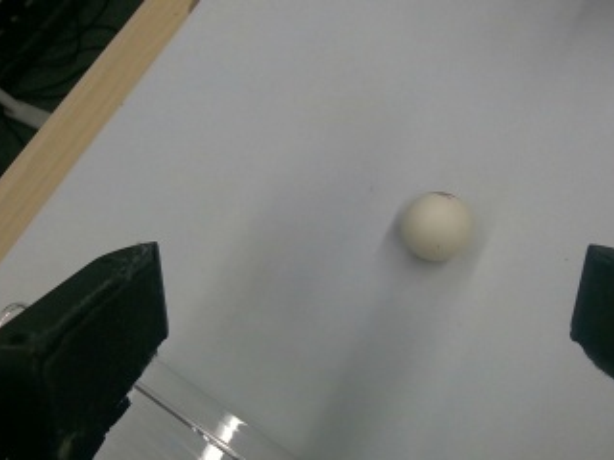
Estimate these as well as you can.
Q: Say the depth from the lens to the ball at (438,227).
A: The camera is 22.5 cm from the ball at (438,227).
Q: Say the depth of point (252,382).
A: The camera is 25.7 cm from point (252,382).
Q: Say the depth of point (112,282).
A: The camera is 7.1 cm from point (112,282).
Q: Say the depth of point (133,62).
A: The camera is 41.9 cm from point (133,62).
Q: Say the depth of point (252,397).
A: The camera is 25.3 cm from point (252,397).
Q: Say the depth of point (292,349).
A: The camera is 25.8 cm from point (292,349).
